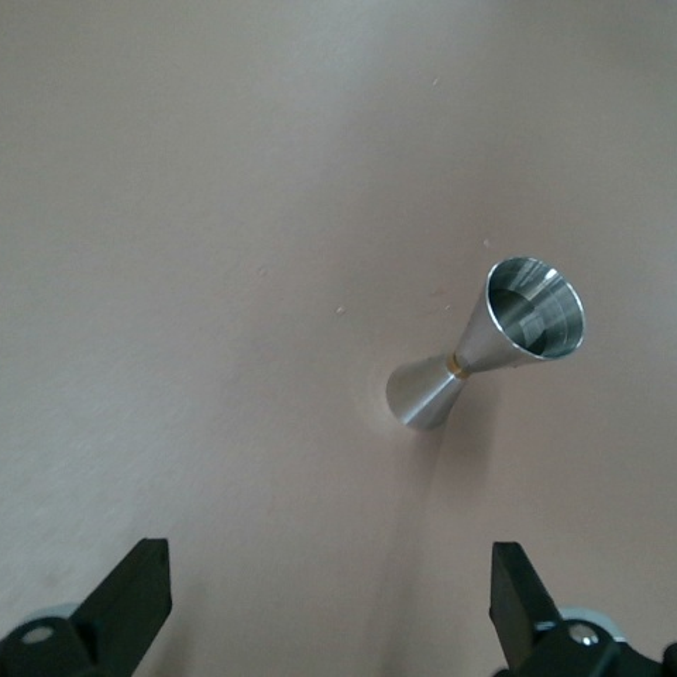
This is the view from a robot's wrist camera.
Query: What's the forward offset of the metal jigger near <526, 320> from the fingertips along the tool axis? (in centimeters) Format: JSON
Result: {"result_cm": 8.8}
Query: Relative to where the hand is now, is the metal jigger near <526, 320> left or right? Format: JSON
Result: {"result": "right"}
